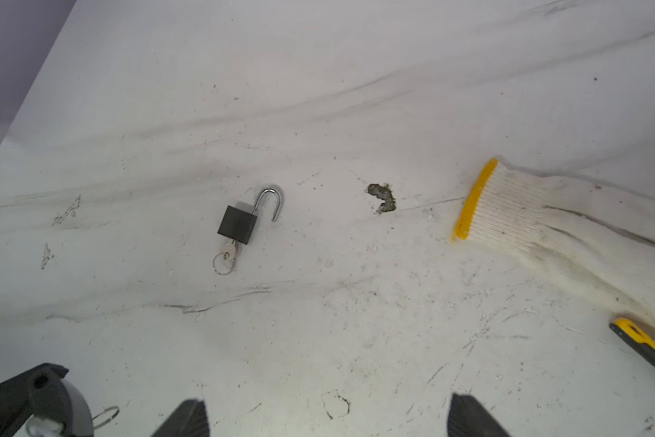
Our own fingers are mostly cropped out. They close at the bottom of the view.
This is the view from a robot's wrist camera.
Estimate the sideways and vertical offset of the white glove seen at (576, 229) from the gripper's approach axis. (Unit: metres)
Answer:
Right by 0.188 metres, down by 0.042 metres
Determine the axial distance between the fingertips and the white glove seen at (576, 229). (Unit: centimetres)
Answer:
16.6 centimetres
